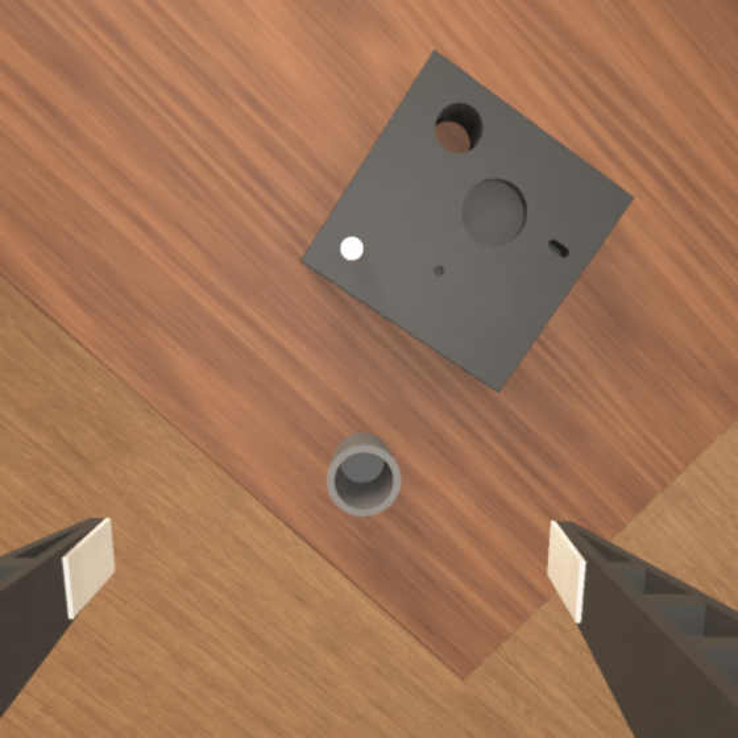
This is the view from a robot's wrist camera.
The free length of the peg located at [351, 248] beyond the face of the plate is 0.6 inches.
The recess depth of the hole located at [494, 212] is 0.2 inches.
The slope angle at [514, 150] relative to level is 0 degrees.
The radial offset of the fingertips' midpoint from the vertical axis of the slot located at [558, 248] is 4.9 inches.
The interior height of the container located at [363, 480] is 1.1 inches.
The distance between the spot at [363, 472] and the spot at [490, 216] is 5.2 inches.
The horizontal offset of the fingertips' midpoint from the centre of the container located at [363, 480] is 0.8 inches.
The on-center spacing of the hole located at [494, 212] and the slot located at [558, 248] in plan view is 1.2 inches.
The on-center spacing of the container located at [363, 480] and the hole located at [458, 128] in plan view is 6.0 inches.
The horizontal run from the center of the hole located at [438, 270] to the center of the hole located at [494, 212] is 1.3 inches.
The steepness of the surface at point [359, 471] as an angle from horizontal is 0 degrees.
